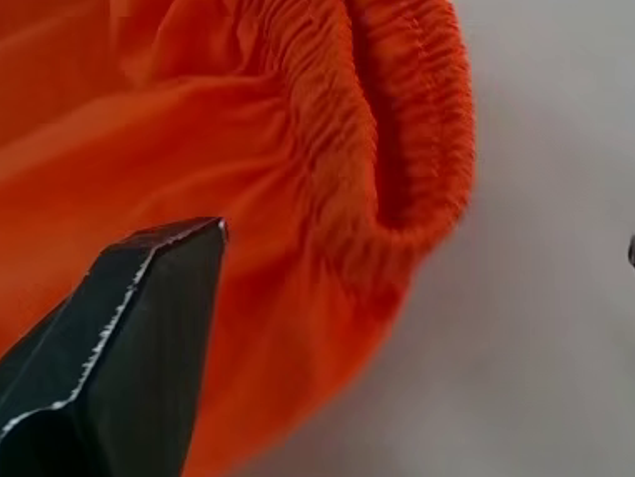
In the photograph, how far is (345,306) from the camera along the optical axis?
0.130m

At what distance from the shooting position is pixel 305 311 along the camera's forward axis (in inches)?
5.21

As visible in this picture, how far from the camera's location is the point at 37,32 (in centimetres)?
20.0

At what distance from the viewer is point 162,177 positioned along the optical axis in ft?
0.538

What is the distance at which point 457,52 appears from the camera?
0.448ft

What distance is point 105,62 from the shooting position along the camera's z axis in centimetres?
18.9

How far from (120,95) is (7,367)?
0.126 meters

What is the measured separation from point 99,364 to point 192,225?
36mm

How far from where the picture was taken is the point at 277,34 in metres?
0.152

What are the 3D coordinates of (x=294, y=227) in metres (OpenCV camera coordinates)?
(-0.005, -0.002, 0.139)

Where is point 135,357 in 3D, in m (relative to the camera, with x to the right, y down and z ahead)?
(-0.018, 0.012, 0.068)

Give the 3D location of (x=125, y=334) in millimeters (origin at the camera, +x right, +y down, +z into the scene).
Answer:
(-18, 9, 66)

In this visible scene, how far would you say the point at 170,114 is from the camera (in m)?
0.165

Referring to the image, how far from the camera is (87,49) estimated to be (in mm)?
193

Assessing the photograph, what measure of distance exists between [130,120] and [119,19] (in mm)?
38

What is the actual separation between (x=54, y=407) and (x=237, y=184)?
0.319ft

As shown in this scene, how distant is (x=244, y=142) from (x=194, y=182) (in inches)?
0.59

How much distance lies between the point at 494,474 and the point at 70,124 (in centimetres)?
13.3
